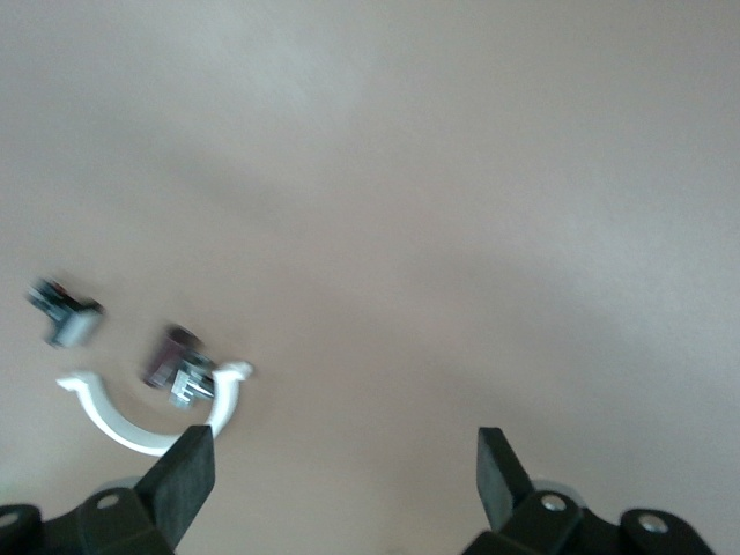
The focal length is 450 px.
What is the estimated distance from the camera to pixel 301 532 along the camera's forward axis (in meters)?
0.507

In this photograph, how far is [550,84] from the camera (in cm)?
37.9

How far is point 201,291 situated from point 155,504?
1.169 feet

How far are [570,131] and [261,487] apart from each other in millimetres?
478

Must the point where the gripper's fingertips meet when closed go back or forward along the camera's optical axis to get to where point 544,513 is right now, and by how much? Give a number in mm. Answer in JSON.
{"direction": "back", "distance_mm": 64}

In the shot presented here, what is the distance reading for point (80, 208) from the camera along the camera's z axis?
0.436 m

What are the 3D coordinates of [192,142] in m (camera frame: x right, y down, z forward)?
(-0.168, -0.130, 0.413)

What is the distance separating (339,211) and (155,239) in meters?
0.185

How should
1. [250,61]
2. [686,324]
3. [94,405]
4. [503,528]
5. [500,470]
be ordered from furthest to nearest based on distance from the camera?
[94,405] → [686,324] → [250,61] → [500,470] → [503,528]

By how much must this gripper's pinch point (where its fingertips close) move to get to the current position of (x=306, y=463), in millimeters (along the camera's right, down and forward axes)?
(-62, 134, 320)

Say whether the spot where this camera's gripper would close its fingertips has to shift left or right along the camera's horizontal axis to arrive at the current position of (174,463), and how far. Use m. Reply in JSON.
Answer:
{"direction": "left", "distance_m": 0.045}

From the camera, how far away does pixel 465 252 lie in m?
0.419

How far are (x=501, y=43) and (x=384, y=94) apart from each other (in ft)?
0.347

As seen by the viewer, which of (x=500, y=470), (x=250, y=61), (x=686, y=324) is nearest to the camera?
(x=500, y=470)

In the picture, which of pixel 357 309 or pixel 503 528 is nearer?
pixel 503 528

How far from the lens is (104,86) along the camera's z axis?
1.336ft

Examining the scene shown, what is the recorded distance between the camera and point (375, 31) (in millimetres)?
380

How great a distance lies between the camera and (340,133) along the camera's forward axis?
0.402 meters

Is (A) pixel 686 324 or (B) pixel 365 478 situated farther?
(B) pixel 365 478

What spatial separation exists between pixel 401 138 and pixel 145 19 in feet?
0.817

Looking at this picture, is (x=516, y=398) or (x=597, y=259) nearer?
(x=597, y=259)

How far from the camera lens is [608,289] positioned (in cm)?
41.7

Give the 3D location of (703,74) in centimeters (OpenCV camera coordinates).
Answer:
(27.3, -17.2, 36.9)

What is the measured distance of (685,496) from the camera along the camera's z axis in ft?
1.511

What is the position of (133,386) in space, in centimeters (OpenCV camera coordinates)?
(-25.8, 11.2, 47.9)

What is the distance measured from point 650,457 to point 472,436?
0.596ft

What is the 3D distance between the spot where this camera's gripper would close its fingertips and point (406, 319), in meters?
0.279
